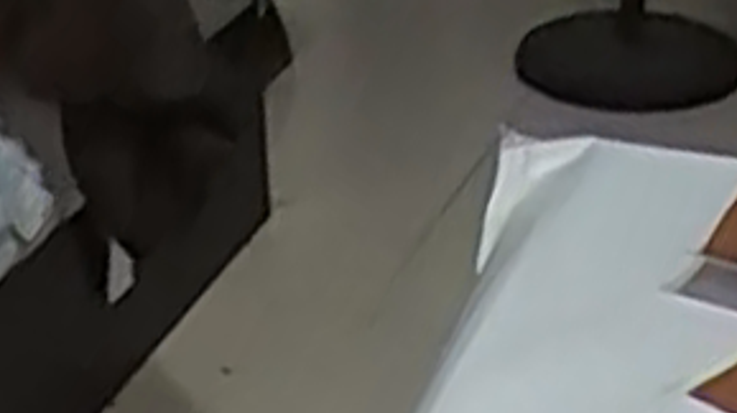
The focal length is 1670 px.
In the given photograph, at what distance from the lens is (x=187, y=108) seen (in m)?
1.216

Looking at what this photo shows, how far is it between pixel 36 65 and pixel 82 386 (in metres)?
0.318

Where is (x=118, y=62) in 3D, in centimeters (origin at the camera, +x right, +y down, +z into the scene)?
(-18.4, -10.6, 122.6)

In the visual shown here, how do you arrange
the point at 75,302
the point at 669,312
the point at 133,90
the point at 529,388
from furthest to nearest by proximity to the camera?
the point at 75,302 > the point at 133,90 > the point at 529,388 > the point at 669,312

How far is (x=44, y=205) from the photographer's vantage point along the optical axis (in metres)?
1.258

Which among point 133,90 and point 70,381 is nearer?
point 133,90

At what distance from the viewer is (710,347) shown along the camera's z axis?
593 mm

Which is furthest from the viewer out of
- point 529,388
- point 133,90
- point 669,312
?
point 133,90

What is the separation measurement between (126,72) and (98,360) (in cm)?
29.2

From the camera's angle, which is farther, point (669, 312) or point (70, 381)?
point (70, 381)

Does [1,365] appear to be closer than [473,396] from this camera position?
No

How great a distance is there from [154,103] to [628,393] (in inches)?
24.88

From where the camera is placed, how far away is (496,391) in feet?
2.726

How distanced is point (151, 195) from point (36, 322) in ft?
0.689

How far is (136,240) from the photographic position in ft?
4.308

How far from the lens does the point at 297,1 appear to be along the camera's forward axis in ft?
6.020

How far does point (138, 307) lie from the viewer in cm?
135.5

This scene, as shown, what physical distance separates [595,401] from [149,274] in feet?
2.192

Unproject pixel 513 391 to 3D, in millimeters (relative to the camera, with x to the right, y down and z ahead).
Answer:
(71, 91, 816)

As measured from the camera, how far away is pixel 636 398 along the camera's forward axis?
0.665 m

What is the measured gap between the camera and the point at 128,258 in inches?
52.02

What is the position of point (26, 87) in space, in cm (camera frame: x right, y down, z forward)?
(-25.7, -8.9, 124.8)

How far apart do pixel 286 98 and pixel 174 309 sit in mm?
562
